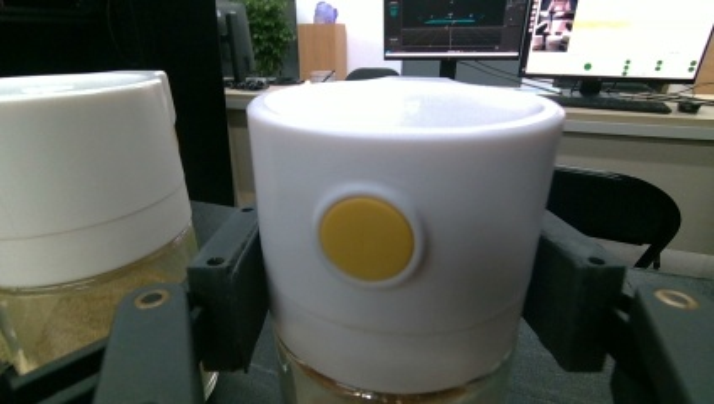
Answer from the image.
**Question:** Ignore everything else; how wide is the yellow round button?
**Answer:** about 1.5 cm

